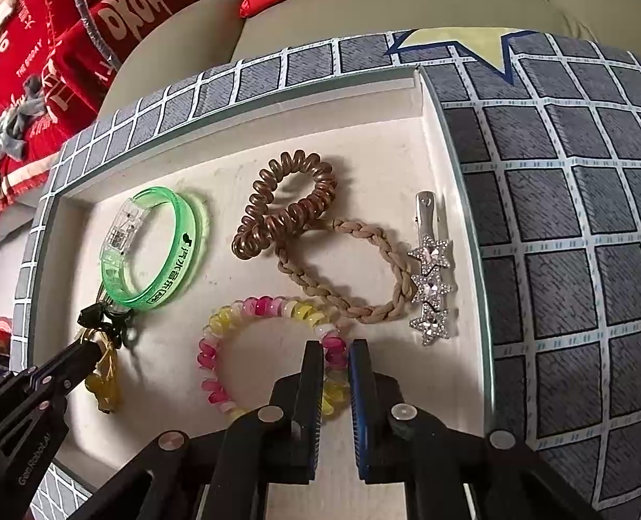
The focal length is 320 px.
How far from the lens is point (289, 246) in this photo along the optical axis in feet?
0.493

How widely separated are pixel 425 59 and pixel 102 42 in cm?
64.0

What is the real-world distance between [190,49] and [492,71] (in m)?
0.460

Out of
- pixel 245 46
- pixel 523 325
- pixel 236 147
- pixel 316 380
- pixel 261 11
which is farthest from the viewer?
pixel 261 11

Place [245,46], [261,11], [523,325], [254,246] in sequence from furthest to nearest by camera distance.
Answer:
[261,11], [245,46], [254,246], [523,325]

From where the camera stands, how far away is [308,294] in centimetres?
13.7

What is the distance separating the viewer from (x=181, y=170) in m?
0.194

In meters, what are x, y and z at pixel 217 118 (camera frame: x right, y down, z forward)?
(-0.057, -0.077, 0.158)

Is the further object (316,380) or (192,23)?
(192,23)

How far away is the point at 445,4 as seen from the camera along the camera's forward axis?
0.296m

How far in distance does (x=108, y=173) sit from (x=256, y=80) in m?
0.128

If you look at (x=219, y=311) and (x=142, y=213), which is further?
(x=142, y=213)

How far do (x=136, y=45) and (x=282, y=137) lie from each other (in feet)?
2.734

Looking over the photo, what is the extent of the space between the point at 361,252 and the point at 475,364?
6.8cm

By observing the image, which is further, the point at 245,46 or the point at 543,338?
the point at 245,46

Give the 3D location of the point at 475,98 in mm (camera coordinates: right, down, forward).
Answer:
(86, -92, 150)

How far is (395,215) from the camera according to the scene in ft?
0.466

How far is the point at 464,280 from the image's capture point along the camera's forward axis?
0.367ft

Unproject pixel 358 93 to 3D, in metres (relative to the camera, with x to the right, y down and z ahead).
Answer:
(0.018, -0.081, 0.141)

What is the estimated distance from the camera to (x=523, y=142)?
0.135m

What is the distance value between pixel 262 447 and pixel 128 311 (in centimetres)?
14.6

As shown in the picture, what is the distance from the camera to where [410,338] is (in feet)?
0.410

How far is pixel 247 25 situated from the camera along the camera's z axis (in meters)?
0.454
